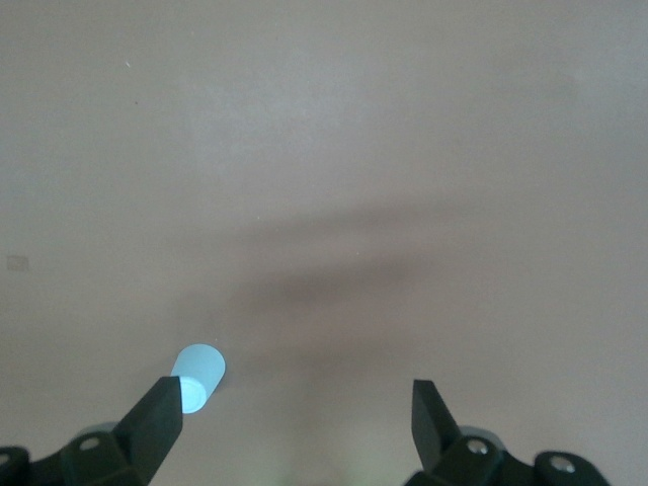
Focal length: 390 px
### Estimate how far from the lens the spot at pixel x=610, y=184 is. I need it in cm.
About 58.5 cm.

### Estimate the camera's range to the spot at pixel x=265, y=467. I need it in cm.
About 66.2 cm.

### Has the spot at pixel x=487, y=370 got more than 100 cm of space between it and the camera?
No.

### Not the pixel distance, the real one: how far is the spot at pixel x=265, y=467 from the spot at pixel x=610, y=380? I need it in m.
About 0.606 m.

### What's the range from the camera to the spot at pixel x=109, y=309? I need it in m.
About 0.584 m.

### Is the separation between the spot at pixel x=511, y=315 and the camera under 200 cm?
Yes.

